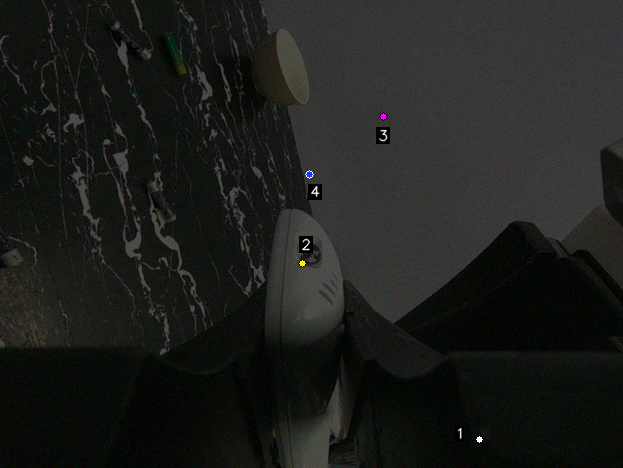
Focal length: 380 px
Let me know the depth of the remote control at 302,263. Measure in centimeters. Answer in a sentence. The z-distance from the camera to the remote control at 302,263 is 10.2 centimeters.
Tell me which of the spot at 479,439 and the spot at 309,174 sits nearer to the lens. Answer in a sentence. Between the spot at 479,439 and the spot at 309,174, the lens is nearest to the spot at 479,439.
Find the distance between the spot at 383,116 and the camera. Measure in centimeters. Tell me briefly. The depth of the spot at 383,116 is 72.6 centimeters.
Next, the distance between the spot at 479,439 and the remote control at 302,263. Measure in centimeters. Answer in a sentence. The estimated distance from the remote control at 302,263 to the spot at 479,439 is 7.4 centimeters.
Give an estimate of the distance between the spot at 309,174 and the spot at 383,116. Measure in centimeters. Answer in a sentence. Measured in 3D, the distance from the spot at 309,174 to the spot at 383,116 is 18.2 centimeters.
